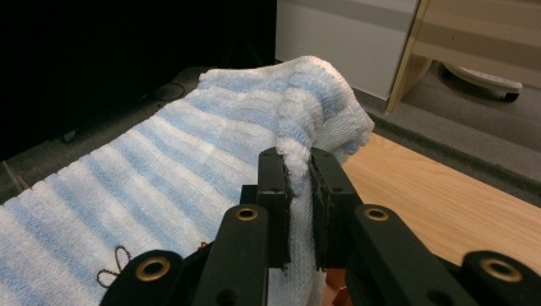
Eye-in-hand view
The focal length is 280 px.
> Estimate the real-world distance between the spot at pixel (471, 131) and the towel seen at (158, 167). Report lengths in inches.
59.9 in
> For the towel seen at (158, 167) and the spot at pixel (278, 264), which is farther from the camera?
the towel seen at (158, 167)
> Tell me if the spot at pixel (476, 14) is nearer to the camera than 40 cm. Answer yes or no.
no
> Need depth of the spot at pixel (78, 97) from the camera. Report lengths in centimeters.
120.0 cm
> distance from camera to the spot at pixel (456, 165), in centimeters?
118.1 cm
